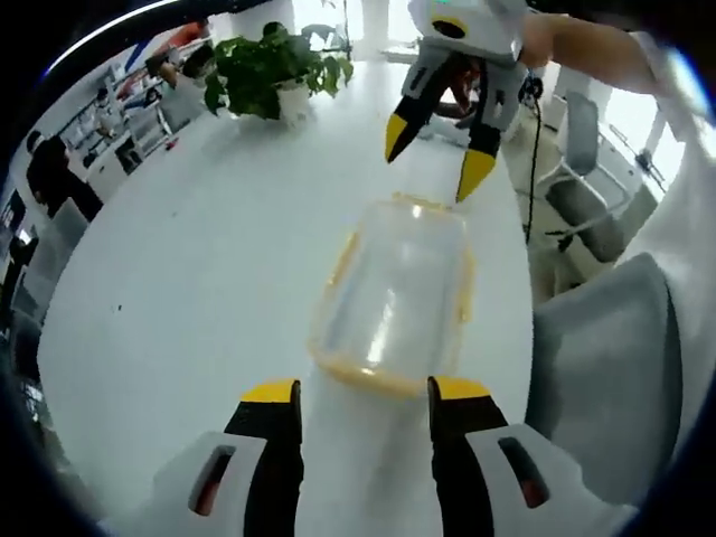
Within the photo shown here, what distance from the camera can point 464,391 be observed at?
84 millimetres

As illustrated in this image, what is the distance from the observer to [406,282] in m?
0.265

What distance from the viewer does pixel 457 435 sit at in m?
0.058

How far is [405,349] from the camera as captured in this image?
0.224m

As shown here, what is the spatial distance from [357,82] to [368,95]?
242 millimetres

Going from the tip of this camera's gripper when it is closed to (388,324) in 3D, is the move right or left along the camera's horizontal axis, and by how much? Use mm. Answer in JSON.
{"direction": "right", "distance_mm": 27}

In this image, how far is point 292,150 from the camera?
0.427 meters

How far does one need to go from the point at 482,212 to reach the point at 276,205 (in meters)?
0.316

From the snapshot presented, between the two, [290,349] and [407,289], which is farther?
[407,289]

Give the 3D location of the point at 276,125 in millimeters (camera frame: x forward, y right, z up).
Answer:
(508, -228, 373)

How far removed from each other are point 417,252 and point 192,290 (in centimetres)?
29.8

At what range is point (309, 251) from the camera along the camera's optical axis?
288mm

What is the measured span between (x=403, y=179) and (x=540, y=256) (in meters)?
1.304

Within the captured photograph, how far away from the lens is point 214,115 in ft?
2.184

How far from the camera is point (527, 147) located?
2040 millimetres

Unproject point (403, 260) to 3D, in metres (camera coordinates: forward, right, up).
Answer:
(0.281, 0.046, 0.011)

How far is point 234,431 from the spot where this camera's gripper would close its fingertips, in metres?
0.079

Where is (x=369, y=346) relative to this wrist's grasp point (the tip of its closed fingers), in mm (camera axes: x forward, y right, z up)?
(102, 8, -25)

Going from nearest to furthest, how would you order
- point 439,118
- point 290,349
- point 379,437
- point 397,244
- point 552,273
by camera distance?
point 379,437
point 290,349
point 397,244
point 439,118
point 552,273

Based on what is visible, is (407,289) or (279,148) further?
(279,148)

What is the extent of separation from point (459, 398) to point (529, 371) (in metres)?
0.202

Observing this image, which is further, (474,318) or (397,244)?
(397,244)

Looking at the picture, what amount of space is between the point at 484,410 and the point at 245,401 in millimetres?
93

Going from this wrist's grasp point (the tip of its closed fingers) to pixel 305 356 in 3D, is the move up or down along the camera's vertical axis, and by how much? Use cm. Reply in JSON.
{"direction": "down", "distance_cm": 3.5}

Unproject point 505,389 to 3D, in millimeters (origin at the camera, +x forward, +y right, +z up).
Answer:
(195, 148, -126)

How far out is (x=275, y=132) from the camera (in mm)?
485

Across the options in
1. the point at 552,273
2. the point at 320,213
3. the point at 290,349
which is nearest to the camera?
the point at 290,349
